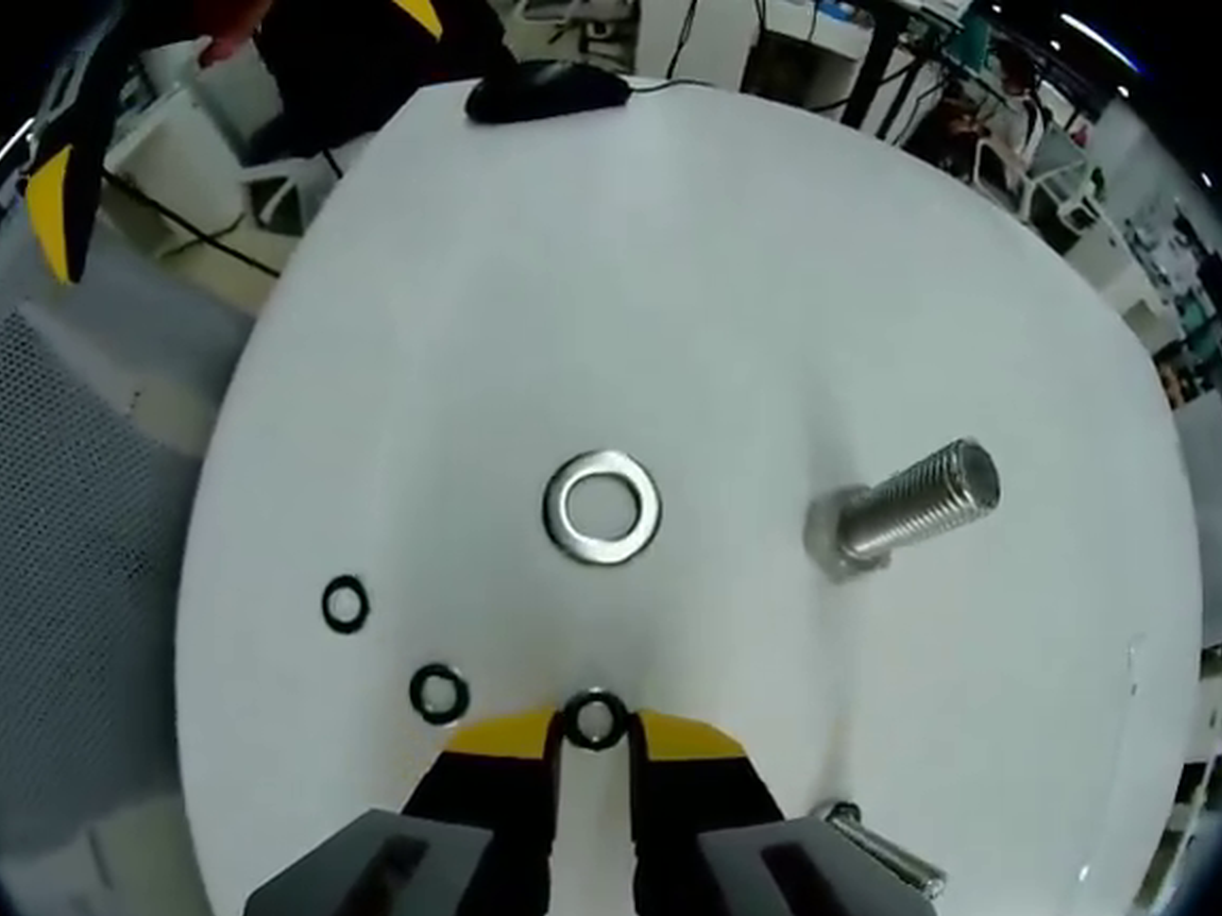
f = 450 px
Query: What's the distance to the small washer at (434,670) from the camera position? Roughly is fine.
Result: 5 in.
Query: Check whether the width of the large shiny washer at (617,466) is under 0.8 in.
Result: no
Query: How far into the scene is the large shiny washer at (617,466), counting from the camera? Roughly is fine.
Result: Roughly 5 in from the viewpoint.
